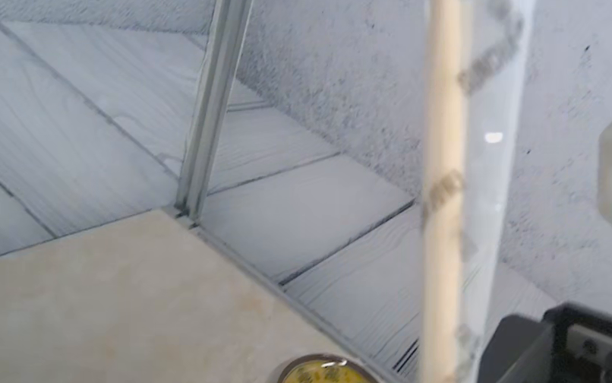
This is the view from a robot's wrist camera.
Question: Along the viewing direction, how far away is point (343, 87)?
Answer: 72.5 centimetres

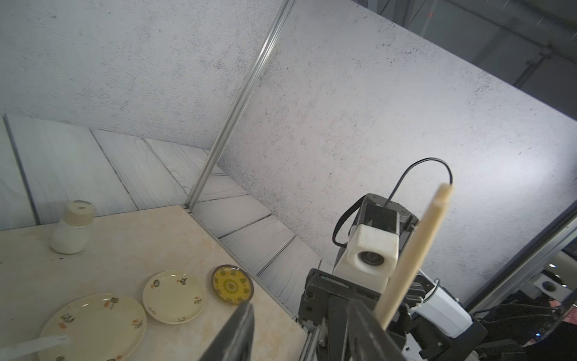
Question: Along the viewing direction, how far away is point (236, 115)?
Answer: 79.9 centimetres

